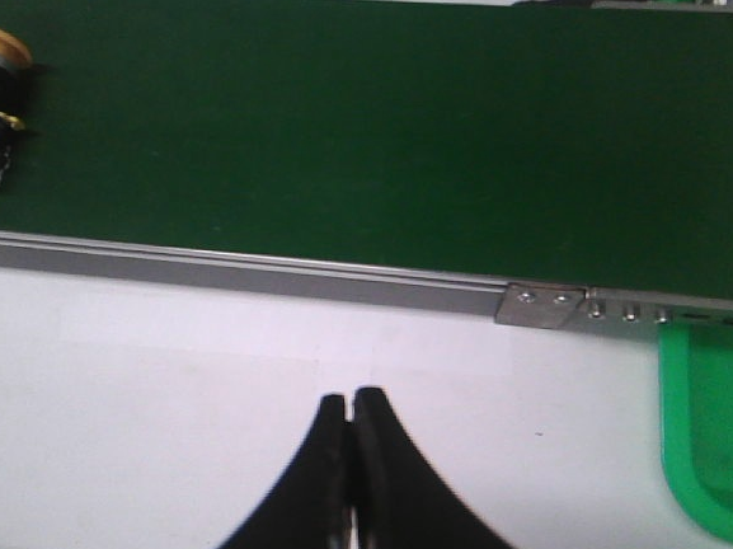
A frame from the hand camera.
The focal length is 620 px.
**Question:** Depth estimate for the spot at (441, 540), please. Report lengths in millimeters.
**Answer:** 68

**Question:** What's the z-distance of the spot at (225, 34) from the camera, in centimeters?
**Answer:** 33.6

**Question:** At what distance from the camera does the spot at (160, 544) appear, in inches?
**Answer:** 12.7

